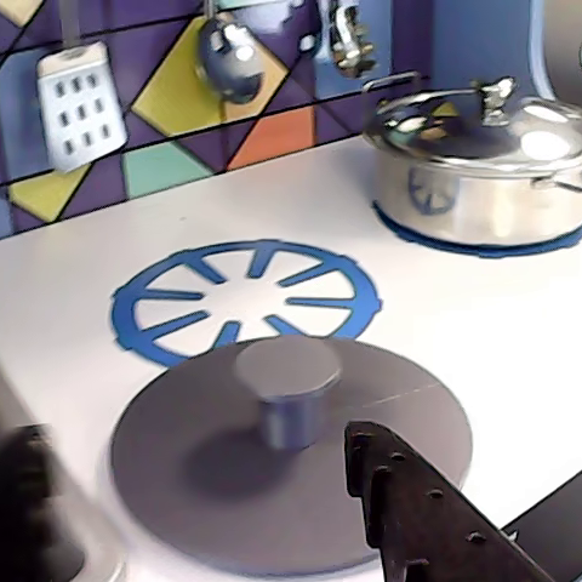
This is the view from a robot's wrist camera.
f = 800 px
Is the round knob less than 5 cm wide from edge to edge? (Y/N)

Y.

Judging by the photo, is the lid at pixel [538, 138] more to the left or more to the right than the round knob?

Right.

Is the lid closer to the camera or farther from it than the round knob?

Farther.

